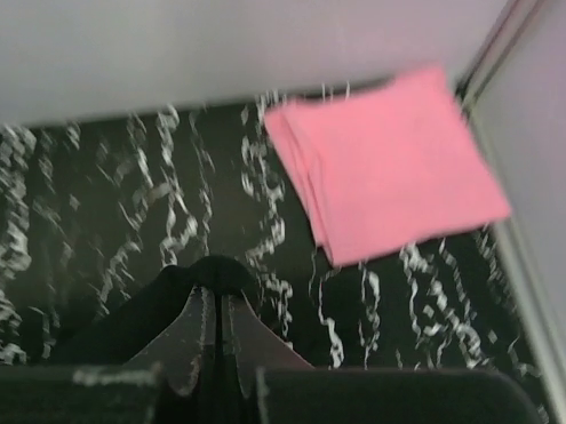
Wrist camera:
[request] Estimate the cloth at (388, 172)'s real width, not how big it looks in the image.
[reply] about 22.8 centimetres
